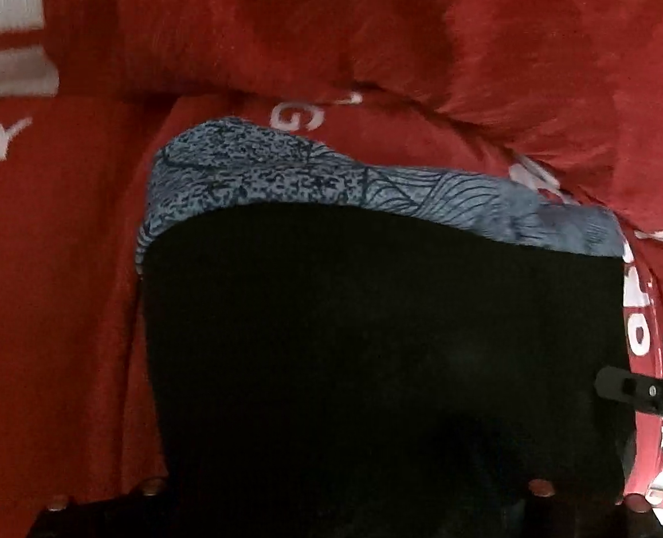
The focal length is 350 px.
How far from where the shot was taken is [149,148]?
0.578 feet

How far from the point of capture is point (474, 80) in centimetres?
18.7

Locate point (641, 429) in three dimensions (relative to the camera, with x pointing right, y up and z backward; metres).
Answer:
(0.419, -0.196, -0.300)

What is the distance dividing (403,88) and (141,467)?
0.263m

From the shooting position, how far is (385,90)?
0.224 m

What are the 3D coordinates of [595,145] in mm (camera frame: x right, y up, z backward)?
(212, 112, -218)

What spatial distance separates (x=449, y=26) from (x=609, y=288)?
0.179m

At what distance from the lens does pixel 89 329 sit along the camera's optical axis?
13.7 centimetres

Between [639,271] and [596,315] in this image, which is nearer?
[596,315]

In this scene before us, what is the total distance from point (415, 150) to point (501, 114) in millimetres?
73

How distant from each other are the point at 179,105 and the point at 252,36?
0.211 ft

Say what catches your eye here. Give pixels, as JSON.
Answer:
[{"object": "blue-grey patterned band", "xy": [345, 180]}, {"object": "red blanket", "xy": [30, 334]}]

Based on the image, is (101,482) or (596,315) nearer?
(101,482)

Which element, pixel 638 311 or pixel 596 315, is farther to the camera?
pixel 638 311

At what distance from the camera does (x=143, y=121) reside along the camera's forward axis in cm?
18.2

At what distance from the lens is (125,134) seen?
17.3 cm

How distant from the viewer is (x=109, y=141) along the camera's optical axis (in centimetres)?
16.6

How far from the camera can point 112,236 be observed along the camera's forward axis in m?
0.156
